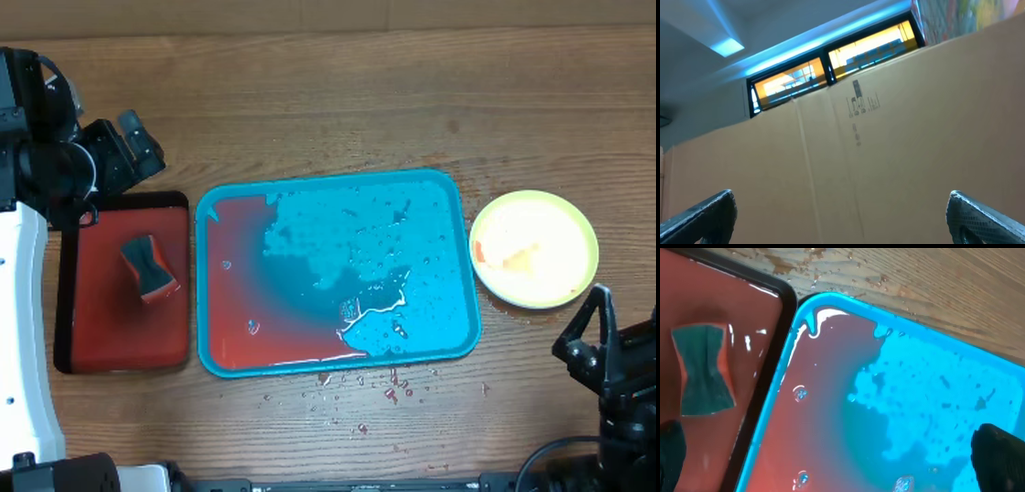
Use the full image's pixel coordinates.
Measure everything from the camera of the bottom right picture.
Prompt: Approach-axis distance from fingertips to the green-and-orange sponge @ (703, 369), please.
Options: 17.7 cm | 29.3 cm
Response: 17.7 cm

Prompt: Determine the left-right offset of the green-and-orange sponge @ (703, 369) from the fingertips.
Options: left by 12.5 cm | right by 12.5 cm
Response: left by 12.5 cm

